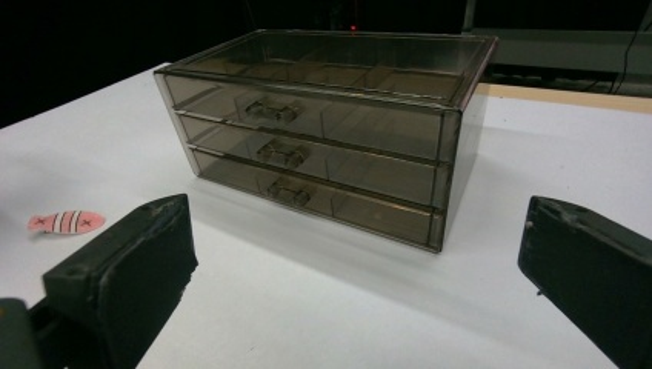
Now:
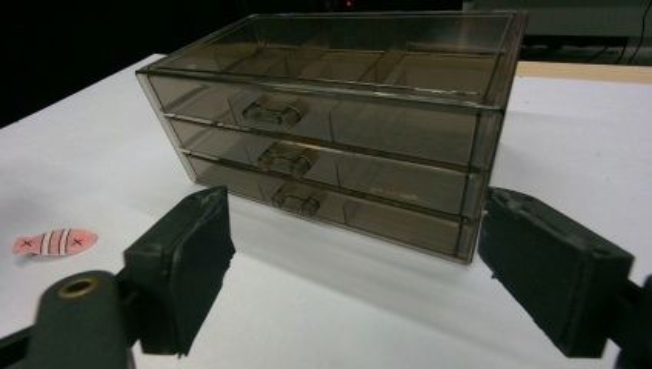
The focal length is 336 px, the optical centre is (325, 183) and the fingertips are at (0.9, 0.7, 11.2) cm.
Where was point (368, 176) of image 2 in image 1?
[354, 170]
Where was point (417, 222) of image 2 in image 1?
[395, 213]
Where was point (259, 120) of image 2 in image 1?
[259, 117]
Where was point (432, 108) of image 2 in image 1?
[408, 109]
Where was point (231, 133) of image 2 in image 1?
[236, 130]
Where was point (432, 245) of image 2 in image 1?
[408, 235]
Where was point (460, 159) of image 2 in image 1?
[429, 154]
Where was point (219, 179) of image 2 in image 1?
[220, 173]
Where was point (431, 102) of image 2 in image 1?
[407, 103]
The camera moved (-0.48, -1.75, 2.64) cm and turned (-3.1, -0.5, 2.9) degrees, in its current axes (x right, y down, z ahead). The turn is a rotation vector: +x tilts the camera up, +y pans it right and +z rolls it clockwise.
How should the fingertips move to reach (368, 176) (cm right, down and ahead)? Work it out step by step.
Match in image 1: (354, 170)
Lens distortion: small
Corrected for the turn = (354, 170) rotated by (3.1, 0.5, -2.9) degrees = (356, 150)
Disparity in y = 150 − 176 = -26 px
Pixels from centre = 150 − 183 = -33 px
Depth = (focal length × move down − pixels from centre × move ahead) / disparity = (336 × (-1.75) − (-33) × 2.64) / (-26) = (-588 − (-87.12)) / (-26) = -500.88 / (-26) = 19.3 cm
Right of the camera = (x − centre x) × depth / focal length = (368 − 325) × 19.3 / 336 = 2.5 cm
Down from the camera = (y − centre y) × depth / focal length = (176 − 183) × 19.3 / 336 = -0.4 cm
Offset = (right, down, depth) − fingertips = (2.5, -0.4, 19.3) − (0.9, 0.7, 11.2) = (1.6, -1.1, 8.1) cm
Is that point where the fingertips would close? no
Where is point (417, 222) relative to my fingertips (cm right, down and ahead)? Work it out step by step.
Match in image 1: (395, 213)
Lens distortion: small
Corrected for the turn = (395, 213) rotated by (3.1, 0.5, -2.9) degrees = (399, 191)
Disparity in y = 191 − 222 = -31 px
Pixels from centre = 191 − 183 = 8 px
Depth = (focal length × move down − pixels from centre × move ahead) / disparity = (336 × (-1.75) − 8 × 2.64) / (-31) = (-588 − 21.12) / (-31) = -609.12 / (-31) = 19.6 cm
Right of the camera = (x − centre x) × depth / focal length = (417 − 325) × 19.6 / 336 = 5.4 cm
Down from the camera = (y − centre y) × depth / focal length = (222 − 183) × 19.6 / 336 = 2.3 cm
Offset = (right, down, depth) − fingertips = (5.4, 2.3, 19.6) − (0.9, 0.7, 11.2) = (4.5, 1.6, 8.4) cm
Is that point where the fingertips would close? no
